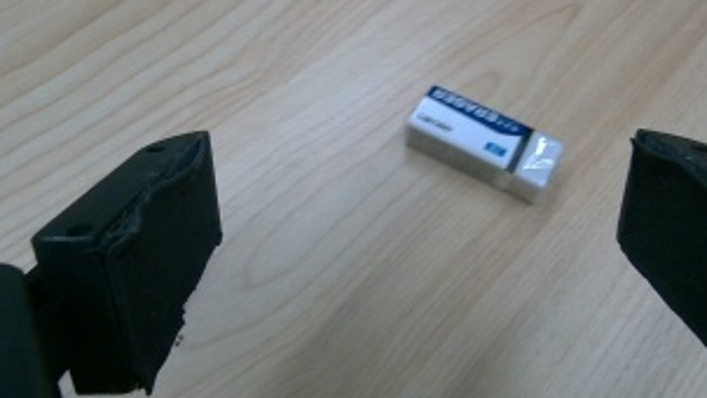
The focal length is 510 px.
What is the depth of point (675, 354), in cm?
12.7
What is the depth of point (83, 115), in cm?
15.9
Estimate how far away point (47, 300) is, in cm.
6.5
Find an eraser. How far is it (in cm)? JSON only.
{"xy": [478, 141], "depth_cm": 14.4}
